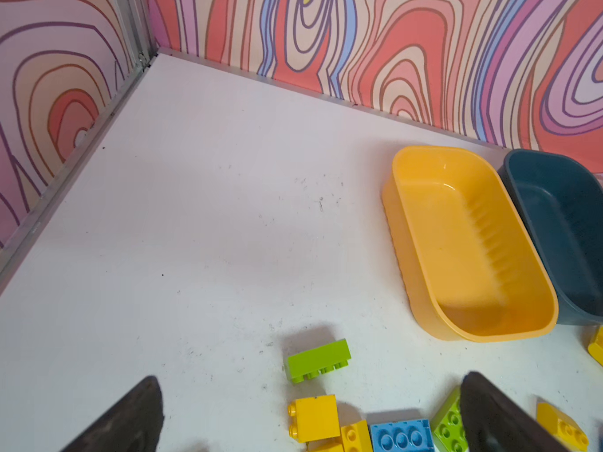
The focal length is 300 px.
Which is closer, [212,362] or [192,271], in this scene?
[212,362]

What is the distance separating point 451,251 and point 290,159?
0.27 metres

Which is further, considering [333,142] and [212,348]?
[333,142]

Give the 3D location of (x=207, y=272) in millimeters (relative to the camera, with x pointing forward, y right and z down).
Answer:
(349, -109, 51)

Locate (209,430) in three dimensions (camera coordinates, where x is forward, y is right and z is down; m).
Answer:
(0.281, -0.086, 0.179)

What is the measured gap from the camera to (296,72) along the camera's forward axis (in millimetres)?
537

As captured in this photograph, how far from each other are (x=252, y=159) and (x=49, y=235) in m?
0.25

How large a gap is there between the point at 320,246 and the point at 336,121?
22.7cm

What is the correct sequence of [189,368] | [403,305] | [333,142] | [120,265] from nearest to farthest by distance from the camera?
1. [189,368]
2. [120,265]
3. [403,305]
4. [333,142]

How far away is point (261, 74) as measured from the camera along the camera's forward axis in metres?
0.55

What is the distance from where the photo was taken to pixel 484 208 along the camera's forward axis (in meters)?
0.43

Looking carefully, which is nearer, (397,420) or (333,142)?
(397,420)

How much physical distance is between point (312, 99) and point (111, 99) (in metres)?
0.34

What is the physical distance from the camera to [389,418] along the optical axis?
0.31 metres

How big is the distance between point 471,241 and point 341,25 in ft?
1.21

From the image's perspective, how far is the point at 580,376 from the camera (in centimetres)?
36.8

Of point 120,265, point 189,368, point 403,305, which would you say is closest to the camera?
point 189,368

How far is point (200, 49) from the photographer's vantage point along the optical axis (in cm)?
53.4

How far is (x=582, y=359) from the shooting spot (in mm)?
379

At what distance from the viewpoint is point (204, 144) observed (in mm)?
435

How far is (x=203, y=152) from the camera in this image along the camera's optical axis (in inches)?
16.86

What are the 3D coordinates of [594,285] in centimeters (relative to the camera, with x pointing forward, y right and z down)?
(42.9, 43.2, 8.2)

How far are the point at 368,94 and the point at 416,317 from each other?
1.250 ft
